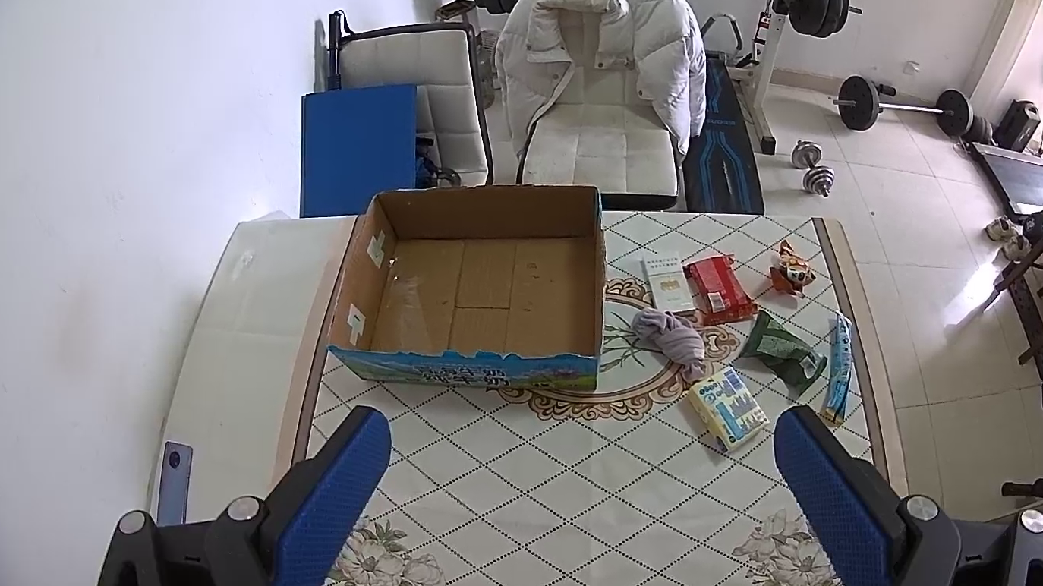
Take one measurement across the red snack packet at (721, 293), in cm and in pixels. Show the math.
Actual size ≈ 10.3 cm
Endpoints: (708, 256), (732, 322)
Size in the image = √((732 − 708)² + (322 − 256)²) = 70 px
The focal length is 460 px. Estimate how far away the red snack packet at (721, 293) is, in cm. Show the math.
Depth = focal length × actual size ÷ size in the image = 460 × 10.3 ÷ 70 = 67.7 cm
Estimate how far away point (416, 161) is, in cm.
113.7
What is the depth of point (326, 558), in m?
0.078
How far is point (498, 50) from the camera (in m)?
1.271
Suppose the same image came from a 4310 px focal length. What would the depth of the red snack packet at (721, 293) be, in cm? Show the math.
Depth = focal length × actual size ÷ size in the image = 4310 × 10.3 ÷ 70 = 634.2 cm
